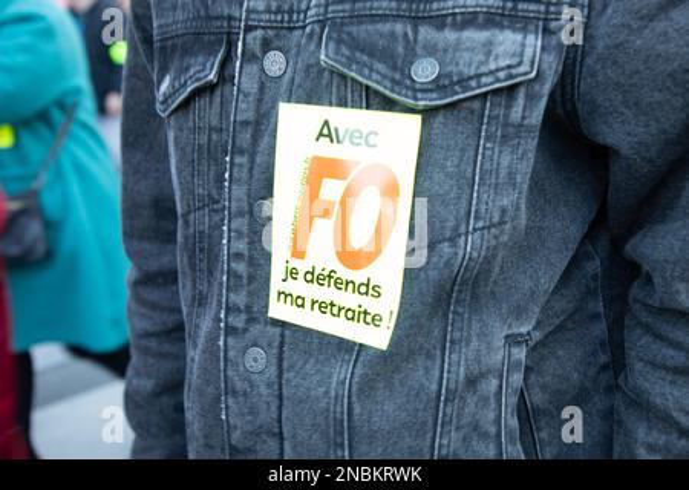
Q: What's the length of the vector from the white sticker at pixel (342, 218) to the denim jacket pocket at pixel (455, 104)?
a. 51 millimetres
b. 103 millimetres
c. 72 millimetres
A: b
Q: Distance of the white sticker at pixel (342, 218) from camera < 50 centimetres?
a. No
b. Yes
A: a
